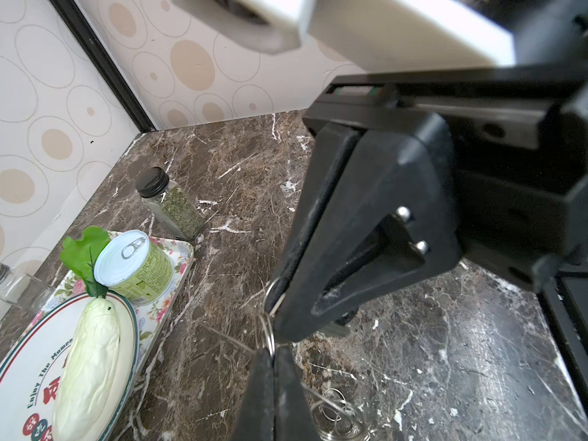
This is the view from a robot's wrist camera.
**How far must the jaws travel forward to reach the level of the herb jar?**
262 mm.

**left or right to line up w/ the herb jar?**
Left.

